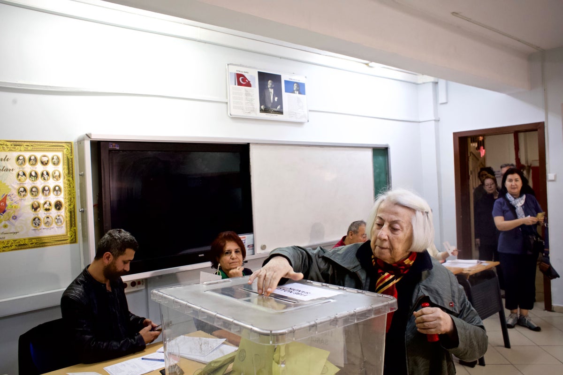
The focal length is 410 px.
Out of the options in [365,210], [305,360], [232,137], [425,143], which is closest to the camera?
[305,360]

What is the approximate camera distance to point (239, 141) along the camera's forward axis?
3877mm

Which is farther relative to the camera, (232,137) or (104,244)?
(232,137)

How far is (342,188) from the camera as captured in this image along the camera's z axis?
4.79 m

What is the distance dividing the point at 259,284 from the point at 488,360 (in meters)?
3.48

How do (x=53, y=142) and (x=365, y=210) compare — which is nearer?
(x=53, y=142)

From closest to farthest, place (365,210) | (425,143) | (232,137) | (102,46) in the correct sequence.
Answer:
(102,46), (232,137), (365,210), (425,143)

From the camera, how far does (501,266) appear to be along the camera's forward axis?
4852 millimetres

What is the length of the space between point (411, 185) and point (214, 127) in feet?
10.3

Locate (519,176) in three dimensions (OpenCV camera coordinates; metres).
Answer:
(2.63, -0.12, 4.54)

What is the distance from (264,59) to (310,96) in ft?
2.33

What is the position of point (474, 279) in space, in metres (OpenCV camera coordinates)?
(1.88, 0.89, 3.99)

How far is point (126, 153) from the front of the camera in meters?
3.18

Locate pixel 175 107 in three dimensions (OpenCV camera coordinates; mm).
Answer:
(-930, -704, 3588)

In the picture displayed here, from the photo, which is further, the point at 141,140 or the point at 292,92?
the point at 292,92

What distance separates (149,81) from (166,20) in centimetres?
55

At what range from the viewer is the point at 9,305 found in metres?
2.74

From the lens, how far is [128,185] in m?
3.17

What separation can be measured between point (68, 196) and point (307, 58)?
285 cm

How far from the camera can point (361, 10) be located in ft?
10.3

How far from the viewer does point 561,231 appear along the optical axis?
4.89 m

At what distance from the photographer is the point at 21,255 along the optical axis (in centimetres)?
283

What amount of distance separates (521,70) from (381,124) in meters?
1.75
